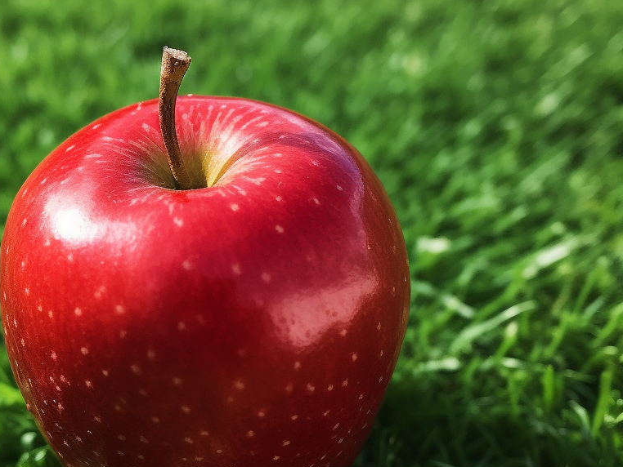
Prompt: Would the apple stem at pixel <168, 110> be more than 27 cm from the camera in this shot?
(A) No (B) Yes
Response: (A) No

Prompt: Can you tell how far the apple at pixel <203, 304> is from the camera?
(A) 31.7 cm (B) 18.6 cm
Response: (B) 18.6 cm

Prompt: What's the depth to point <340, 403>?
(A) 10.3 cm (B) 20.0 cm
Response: (B) 20.0 cm

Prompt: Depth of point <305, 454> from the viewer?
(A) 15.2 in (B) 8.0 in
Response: (B) 8.0 in

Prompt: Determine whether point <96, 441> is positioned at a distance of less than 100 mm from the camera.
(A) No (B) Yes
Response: (A) No

